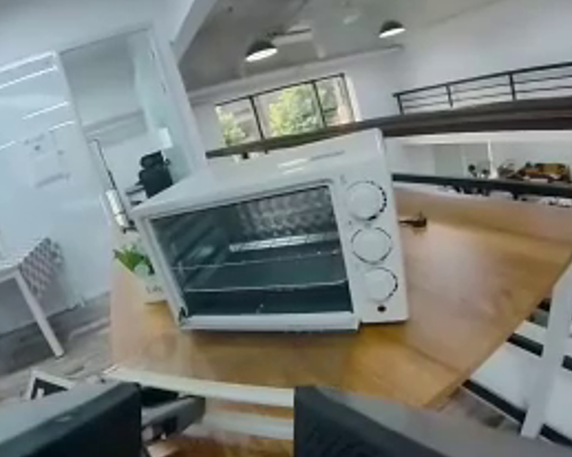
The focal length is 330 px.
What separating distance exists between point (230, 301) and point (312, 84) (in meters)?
6.310

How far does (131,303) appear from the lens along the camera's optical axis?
832 mm

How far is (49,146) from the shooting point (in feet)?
9.041

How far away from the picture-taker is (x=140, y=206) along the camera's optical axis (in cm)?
54.9

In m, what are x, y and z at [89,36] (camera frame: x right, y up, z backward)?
(-1.876, 1.931, -2.642)

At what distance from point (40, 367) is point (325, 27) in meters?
6.493

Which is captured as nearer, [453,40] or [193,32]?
[193,32]

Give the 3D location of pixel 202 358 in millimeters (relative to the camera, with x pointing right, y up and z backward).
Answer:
(-143, -233, -557)

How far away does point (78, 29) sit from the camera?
2.576m

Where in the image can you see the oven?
(281, 246)

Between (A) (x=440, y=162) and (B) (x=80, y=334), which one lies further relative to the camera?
(A) (x=440, y=162)

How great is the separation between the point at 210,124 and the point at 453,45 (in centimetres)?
453.3

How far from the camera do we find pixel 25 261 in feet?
6.786

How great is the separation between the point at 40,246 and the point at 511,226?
10.783 feet

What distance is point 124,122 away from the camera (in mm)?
3408

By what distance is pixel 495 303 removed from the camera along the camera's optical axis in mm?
512

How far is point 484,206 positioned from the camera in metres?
0.837

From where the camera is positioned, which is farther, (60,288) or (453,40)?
(453,40)
